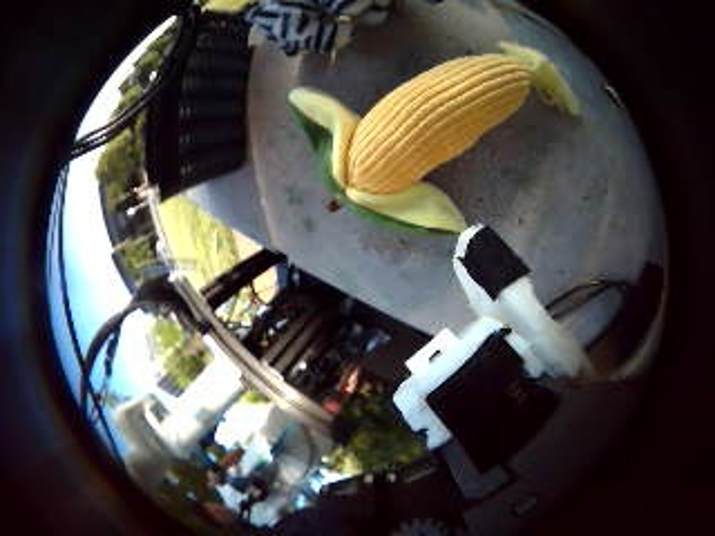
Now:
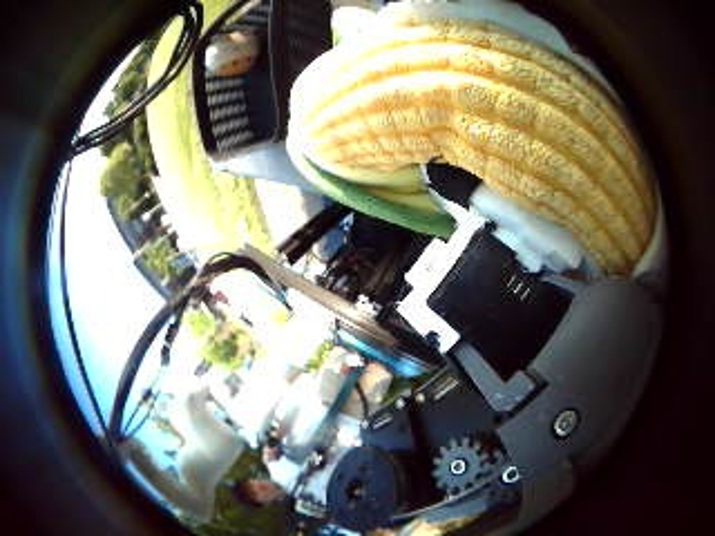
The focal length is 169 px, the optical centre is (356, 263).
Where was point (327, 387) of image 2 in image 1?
[271, 425]
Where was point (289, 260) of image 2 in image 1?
[209, 304]
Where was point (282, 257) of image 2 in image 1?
[204, 300]
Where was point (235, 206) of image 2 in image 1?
[209, 223]
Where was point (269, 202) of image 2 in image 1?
hidden
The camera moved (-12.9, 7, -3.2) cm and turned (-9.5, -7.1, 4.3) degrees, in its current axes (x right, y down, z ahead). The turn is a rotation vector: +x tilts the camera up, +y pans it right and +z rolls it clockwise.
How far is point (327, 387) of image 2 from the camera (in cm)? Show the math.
Match in image 1: (271, 425)
Lens distortion: too large to triangulate
Depth: about 76.8 cm
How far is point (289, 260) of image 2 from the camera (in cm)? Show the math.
Match in image 1: (209, 304)
Lens distortion: too large to triangulate
Depth: about 39.5 cm
